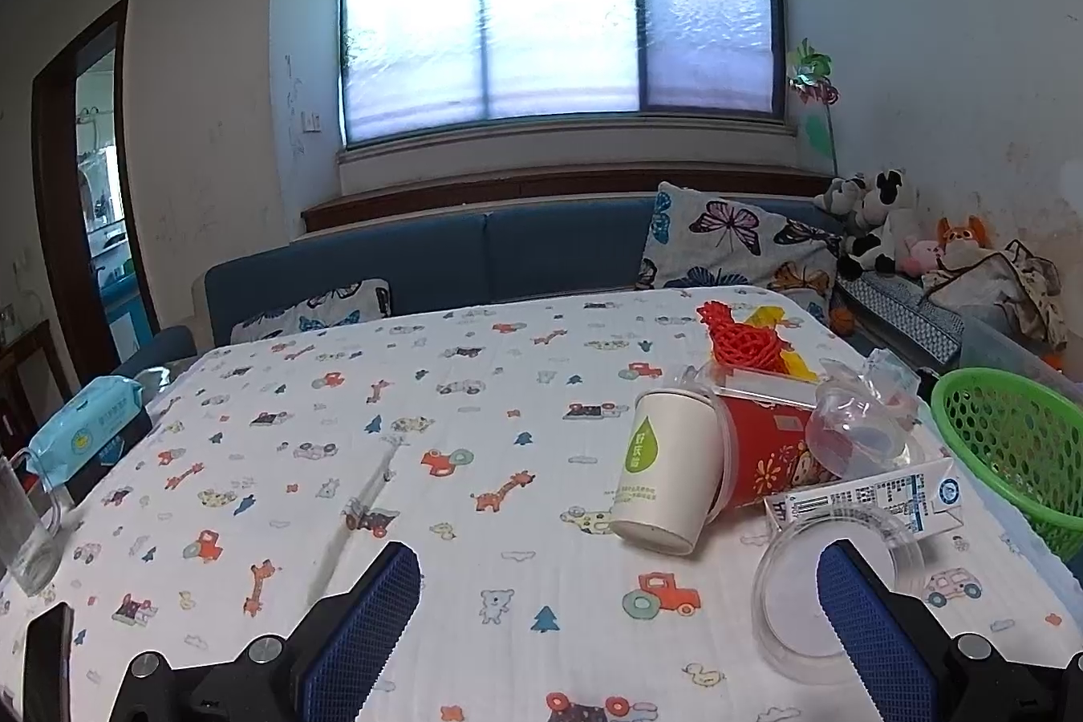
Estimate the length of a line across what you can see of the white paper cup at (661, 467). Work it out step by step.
Real span ≈ 5.8 cm
Edges: (625, 459), (720, 481)
Span in the image = √((720 − 625)² + (481 − 459)²) = 98 px
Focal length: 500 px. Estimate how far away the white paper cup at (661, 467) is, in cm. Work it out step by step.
Distance = focal length × real span ÷ span in the image = 500 × 5.8 ÷ 98 = 29.6 cm
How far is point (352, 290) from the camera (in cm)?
130.7
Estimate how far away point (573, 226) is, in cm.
137.3
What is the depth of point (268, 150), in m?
1.202
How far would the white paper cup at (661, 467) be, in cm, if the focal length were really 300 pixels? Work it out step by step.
Distance = focal length × real span ÷ span in the image = 300 × 5.8 ÷ 98 = 17.8 cm
